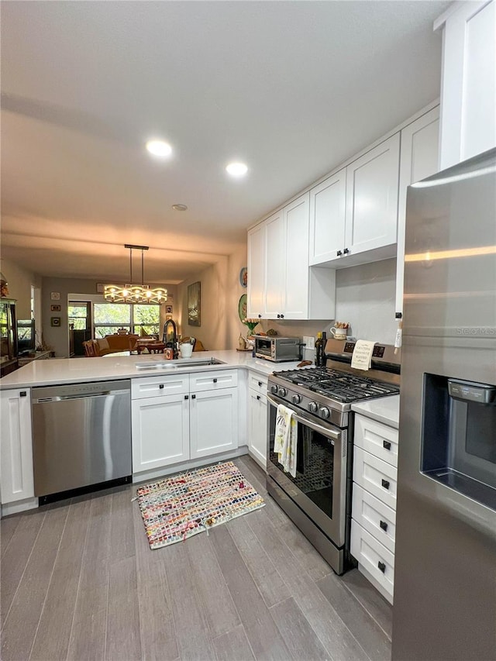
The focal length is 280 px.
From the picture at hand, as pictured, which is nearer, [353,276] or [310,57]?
[310,57]

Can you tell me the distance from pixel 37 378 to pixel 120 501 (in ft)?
3.63

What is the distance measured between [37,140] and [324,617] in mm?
3041

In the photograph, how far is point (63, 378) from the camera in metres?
2.06

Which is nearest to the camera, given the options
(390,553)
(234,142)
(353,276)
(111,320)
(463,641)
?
(463,641)

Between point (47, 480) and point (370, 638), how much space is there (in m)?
2.16

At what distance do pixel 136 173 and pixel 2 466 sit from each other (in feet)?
7.52

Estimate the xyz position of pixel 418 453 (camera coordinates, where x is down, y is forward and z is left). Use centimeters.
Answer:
(40, 91, -56)

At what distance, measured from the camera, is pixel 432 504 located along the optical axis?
0.88 metres

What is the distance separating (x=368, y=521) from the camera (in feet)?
4.62

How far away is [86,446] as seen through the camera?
214 centimetres

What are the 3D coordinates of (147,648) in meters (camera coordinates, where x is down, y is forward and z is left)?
(1.33, 1.17, 0.42)

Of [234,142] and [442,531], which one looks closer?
[442,531]

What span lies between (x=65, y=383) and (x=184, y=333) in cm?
650

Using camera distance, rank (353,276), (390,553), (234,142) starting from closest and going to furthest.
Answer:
1. (390,553)
2. (234,142)
3. (353,276)

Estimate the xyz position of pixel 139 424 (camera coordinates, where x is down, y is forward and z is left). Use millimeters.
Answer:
(773, 2303, 891)

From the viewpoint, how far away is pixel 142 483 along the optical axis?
2.35 meters

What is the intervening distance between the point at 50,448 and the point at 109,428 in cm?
39

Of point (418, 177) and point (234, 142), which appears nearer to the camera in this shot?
point (418, 177)

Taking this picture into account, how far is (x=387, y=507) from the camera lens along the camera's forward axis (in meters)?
1.30

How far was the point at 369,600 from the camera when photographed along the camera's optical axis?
1374 mm

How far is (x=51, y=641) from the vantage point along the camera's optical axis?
47.1 inches

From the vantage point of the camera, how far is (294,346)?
2861 mm
